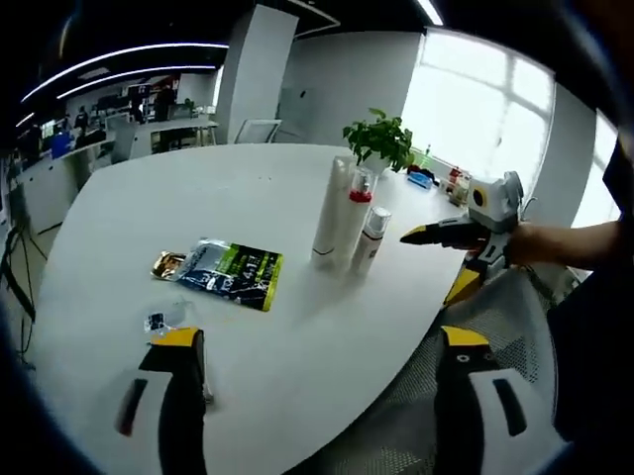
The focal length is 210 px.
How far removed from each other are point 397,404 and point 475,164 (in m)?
2.49

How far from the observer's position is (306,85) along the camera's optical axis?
111.05 inches

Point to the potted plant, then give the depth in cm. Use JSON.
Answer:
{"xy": [378, 139], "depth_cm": 89.1}

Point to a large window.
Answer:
[485,109]

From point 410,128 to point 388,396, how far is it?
2691 mm

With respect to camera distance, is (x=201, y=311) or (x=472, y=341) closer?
(x=472, y=341)

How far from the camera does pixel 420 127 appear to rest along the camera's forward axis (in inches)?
81.26

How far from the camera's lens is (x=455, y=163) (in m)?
1.94

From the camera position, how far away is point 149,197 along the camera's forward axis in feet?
1.38

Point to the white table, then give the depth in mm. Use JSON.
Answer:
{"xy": [248, 198], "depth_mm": 518}

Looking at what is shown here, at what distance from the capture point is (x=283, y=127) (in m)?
3.41

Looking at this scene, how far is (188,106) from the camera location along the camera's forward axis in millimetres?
2561

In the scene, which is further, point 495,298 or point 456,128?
point 456,128

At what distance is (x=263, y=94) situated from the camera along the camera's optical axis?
2359 millimetres

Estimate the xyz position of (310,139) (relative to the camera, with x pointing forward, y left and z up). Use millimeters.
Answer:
(3130, 171, 1593)

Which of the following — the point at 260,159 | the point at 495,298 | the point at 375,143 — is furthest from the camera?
the point at 375,143

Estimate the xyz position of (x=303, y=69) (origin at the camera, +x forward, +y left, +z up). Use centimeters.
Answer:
(273.8, 30.0, 288.2)

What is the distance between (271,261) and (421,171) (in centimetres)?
127.4

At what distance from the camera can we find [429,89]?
1.79 meters

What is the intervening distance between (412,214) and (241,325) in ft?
2.12
